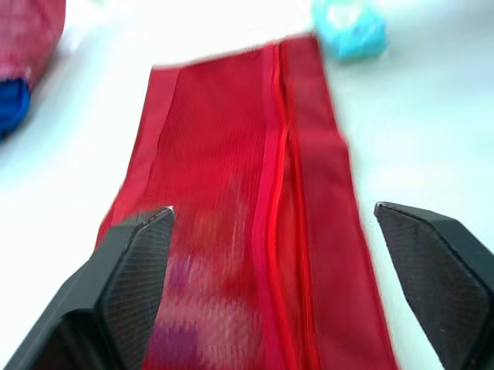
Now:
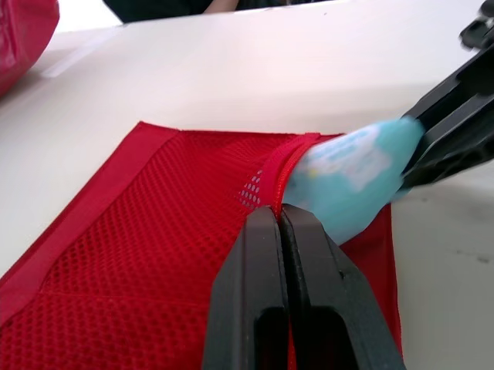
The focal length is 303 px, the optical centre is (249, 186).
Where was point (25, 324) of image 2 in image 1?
[177, 132]
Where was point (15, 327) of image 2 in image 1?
[172, 135]
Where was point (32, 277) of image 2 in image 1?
[164, 121]
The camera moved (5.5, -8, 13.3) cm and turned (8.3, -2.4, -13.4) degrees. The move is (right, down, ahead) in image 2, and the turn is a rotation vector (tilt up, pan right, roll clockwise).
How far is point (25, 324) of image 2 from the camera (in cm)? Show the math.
In image 1: (177, 132)
Lens distortion: too large to triangulate
Estimated depth ~ 12.8 cm
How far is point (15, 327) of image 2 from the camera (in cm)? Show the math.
In image 1: (172, 135)
Lens distortion: too large to triangulate
Estimated depth ~ 12.9 cm
